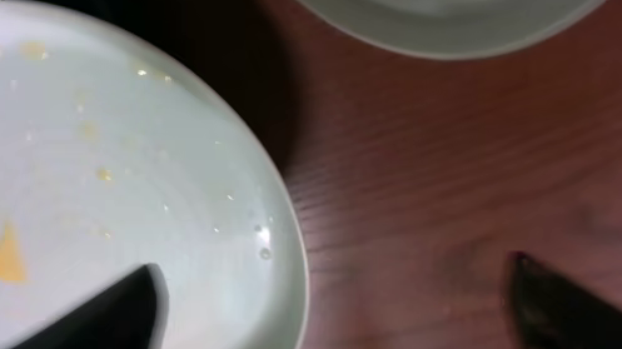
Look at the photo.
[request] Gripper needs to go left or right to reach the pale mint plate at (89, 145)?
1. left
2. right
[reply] 1
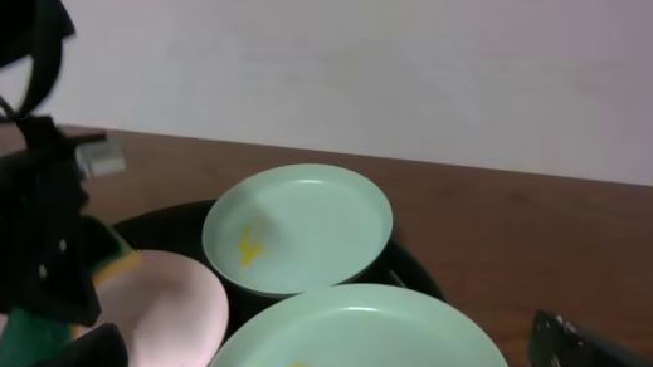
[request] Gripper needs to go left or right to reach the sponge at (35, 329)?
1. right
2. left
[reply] 2
